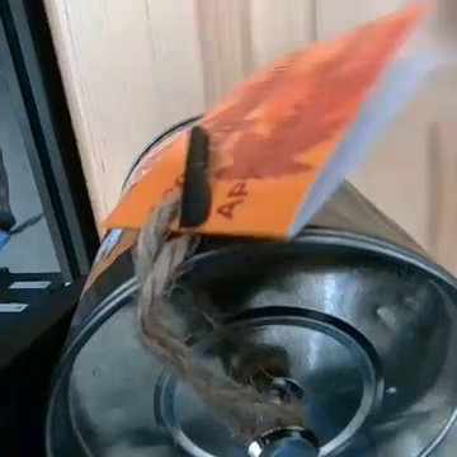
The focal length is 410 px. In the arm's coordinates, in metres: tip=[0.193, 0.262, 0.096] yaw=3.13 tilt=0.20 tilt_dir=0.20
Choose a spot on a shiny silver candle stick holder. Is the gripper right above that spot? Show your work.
Shiny silver candle stick holder: at (279, 349)
Spot straight below the gripper: (250, 296)
Gap right in the picture ≈ 0.008 m
Gap up in the picture ≈ 0.009 m (measured in the arm's xy plane; from this camera angle, the point appears below the landing spot)
Picture right, in the arm's axes = (cos(yaw), sin(yaw)) = (cos(3.13), sin(3.13)) = (-1.000, 0.012)
Picture up, in the arm's axes = (-sin(yaw), cos(yaw)) = (-0.012, -1.000)
Move = gap right × picture right + gap up × picture up = 0.008 × (-1.000, 0.012) + 0.009 × (-0.012, -1.000) = (-0.008, -0.009) m
Target = tip + move = (0.193, 0.262) + (-0.008, -0.009) = (0.185, 0.253) m
Length of the move = √((-0.008)² + (-0.009)²) = 0.012 m
Lined up (within 0.02 m)? 0.012 < 0.02, so yes
